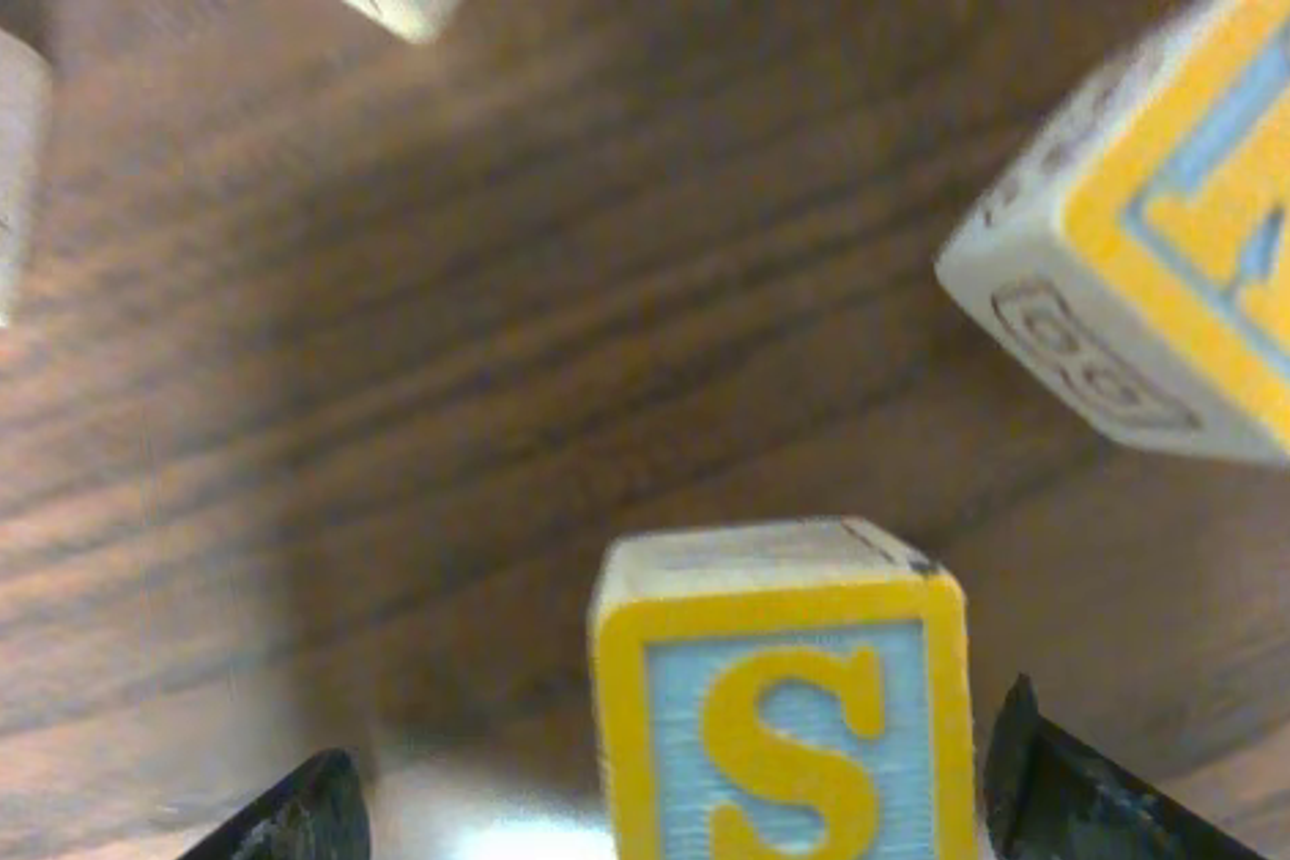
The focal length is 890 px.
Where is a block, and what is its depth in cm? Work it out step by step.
Location: (779, 628)
Edge pixels: (603, 741), (966, 714)
Apparent size = √((966 − 603)² + (741 − 714)²) = 364 px
Real size ≈ 2.9 cm
Depth = focal length × real size / apparent size = 890 × 2.9 / 364 = 7.1 cm
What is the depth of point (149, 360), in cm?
9.8
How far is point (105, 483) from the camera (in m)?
0.099
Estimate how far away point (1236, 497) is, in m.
0.100
